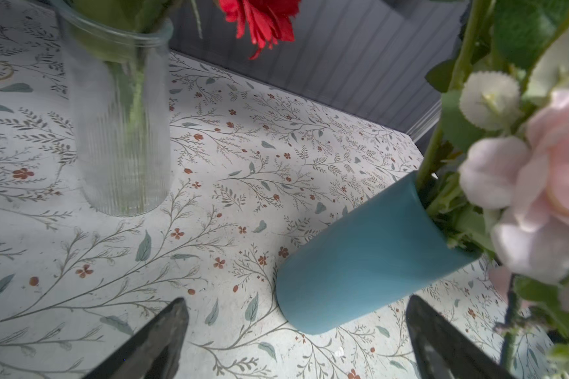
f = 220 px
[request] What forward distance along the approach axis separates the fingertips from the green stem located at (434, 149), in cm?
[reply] About 8.8 centimeters along the axis.
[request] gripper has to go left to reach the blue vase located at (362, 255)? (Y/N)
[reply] N
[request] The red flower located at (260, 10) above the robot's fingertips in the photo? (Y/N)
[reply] Y.
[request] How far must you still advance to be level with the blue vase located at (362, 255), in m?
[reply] 0.074 meters from the fingertips.
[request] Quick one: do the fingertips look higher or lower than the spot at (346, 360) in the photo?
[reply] In the photo, the fingertips appear higher than the spot at (346, 360).
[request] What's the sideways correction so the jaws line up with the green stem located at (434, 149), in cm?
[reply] That's 10.1 centimeters to the right.
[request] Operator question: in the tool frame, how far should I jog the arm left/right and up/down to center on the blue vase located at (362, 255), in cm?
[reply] To center the blue vase located at (362, 255) on the tool axis, the gripper moves 5.6 centimeters to the right and 4.2 centimeters down.
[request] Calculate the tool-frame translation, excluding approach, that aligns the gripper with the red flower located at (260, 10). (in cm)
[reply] You'd move 1.9 centimeters to the left and 11.4 centimeters up.
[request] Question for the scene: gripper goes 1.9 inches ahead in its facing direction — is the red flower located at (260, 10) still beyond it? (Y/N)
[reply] Y
